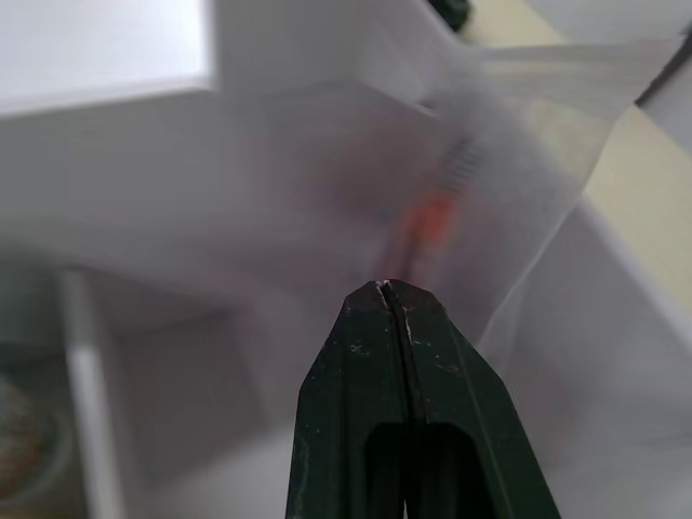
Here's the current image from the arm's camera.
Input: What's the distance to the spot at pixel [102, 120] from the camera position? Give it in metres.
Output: 0.096
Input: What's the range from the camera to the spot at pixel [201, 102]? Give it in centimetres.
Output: 10.1
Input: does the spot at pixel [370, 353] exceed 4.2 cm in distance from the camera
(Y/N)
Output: Y.
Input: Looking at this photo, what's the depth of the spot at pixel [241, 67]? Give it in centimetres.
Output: 9.7
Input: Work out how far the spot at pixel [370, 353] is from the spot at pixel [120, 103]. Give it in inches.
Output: 3.1
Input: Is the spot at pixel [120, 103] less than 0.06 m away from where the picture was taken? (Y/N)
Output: N.
